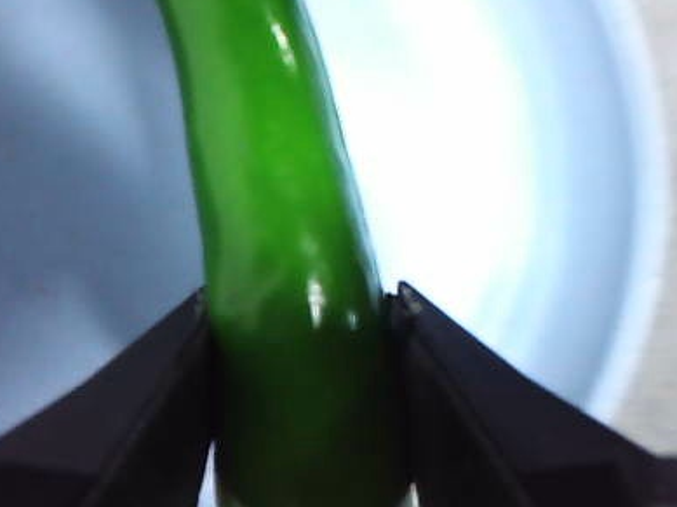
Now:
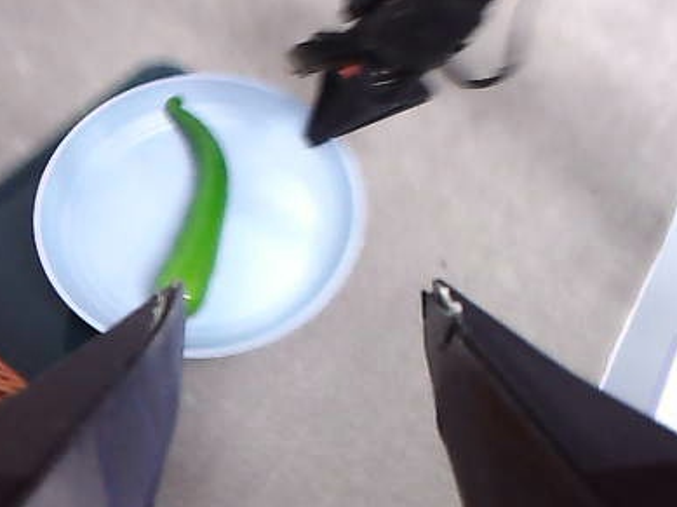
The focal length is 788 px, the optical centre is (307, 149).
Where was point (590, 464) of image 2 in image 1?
on the gripper
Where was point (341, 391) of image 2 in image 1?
hidden
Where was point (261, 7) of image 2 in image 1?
out of view
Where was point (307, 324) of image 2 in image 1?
hidden
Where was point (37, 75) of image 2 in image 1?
out of view
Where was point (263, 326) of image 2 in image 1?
hidden
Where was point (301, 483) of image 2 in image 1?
hidden
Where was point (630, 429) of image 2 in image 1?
on the gripper
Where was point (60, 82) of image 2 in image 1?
out of view
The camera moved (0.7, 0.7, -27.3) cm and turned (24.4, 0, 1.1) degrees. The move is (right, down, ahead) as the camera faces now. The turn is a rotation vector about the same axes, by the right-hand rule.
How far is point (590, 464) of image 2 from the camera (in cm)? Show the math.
Same point in image 1: it moves with the camera, so can't triangulate
Depth by eye ≈ 7.7 cm
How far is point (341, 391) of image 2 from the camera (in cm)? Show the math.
Same point in image 1: hidden, so can't triangulate
Depth by eye ≈ 50.3 cm
